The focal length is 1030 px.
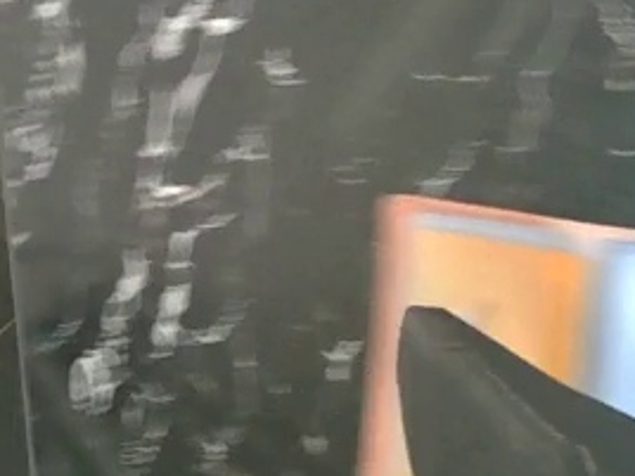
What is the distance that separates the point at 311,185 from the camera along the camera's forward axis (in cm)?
36.7

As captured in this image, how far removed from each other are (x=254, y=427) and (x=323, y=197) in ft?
0.312

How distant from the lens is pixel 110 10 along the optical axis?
0.464 meters

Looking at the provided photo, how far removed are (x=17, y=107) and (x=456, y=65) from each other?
0.302 metres

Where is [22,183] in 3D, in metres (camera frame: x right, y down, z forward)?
(-0.159, -0.029, 0.535)

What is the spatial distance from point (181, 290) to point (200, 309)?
0.64 inches

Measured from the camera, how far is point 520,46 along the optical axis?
0.300m

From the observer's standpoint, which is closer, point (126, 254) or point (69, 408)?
point (126, 254)

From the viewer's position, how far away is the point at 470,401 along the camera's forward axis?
0.113 m

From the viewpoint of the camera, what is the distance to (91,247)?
48.2 centimetres

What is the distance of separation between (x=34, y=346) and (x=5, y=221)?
0.389 meters

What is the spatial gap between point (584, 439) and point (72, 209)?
429mm

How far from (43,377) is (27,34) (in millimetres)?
181

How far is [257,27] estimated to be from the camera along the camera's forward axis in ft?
1.268

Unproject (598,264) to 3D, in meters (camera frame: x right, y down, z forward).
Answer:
(0.070, 0.006, 0.273)

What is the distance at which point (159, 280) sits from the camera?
17.27 inches

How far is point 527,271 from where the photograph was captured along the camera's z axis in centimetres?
28.7

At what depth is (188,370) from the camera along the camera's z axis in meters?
0.427

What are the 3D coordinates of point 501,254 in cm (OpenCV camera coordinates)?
(4.9, 0.4, 29.3)
